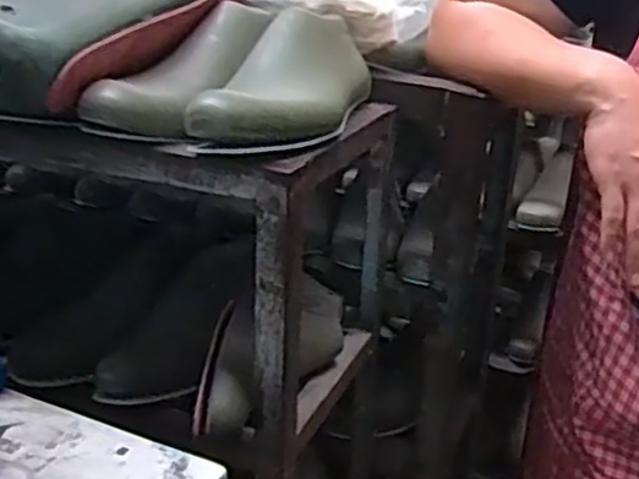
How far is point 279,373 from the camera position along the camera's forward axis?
24.70 inches

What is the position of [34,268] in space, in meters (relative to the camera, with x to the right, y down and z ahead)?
(-0.334, 0.037, 0.973)

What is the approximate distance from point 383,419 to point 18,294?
449mm

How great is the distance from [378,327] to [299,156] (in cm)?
32.3

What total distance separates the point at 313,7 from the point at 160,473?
1.480 feet

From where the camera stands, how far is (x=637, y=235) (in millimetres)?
640

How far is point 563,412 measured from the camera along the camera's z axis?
860mm

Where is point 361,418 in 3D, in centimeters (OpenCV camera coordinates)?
(5.2, 21.7, 93.1)

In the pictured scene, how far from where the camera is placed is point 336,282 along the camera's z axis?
2.960 ft

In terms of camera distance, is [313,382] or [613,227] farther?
[313,382]

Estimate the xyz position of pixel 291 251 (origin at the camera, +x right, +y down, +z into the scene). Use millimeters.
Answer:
(-20, 10, 597)

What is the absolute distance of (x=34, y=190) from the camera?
1.025 m

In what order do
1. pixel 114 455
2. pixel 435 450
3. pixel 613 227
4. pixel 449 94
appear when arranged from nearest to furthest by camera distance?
pixel 114 455, pixel 613 227, pixel 449 94, pixel 435 450

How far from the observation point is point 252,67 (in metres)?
0.645

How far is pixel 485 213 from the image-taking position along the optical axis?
3.111 feet

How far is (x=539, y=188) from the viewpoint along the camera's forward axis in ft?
3.656

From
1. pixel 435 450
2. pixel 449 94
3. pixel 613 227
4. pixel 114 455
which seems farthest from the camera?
pixel 435 450

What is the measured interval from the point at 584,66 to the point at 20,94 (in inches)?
17.78

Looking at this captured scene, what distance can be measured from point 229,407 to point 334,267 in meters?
0.288

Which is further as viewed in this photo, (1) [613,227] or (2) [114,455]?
(1) [613,227]

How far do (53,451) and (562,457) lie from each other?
21.94 inches

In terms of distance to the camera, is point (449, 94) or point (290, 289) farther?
point (449, 94)

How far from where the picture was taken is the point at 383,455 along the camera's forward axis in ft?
3.031
